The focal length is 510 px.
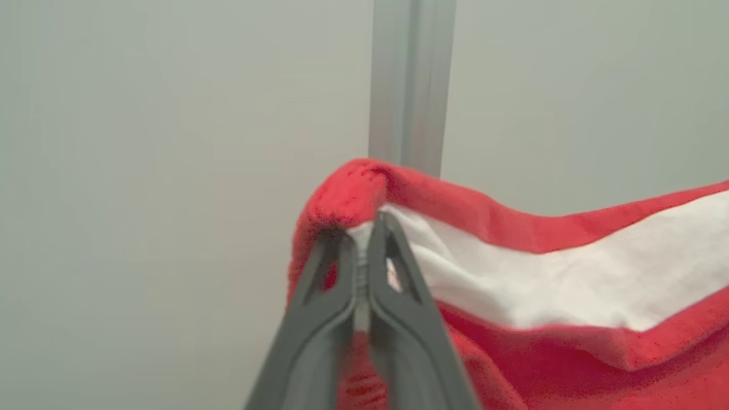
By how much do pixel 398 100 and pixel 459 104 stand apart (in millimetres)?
51

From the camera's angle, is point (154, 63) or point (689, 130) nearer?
point (154, 63)

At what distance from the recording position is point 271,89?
37.3 centimetres

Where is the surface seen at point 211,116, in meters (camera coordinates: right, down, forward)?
(-0.113, -0.067, 0.367)

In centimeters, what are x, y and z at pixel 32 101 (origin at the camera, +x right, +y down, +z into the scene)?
(-22.2, -7.0, 32.2)

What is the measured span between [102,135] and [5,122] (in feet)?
0.198

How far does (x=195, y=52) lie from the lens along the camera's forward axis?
0.350 metres

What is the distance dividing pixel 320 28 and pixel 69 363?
1.061 feet

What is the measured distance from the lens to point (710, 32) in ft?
1.474

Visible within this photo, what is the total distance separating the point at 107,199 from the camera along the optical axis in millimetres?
359

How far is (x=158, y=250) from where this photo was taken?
1.247 feet

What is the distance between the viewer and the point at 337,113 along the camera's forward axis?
0.385 meters

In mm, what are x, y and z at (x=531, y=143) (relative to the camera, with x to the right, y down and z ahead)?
(145, -54, 436)

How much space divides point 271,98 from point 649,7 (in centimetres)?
33.2

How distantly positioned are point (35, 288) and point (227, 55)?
0.224 m

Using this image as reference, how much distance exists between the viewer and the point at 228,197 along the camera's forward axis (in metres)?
0.384

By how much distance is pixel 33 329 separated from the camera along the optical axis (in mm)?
365

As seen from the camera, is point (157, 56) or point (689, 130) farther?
point (689, 130)

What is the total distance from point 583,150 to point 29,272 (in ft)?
1.525

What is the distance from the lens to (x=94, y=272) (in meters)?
0.369
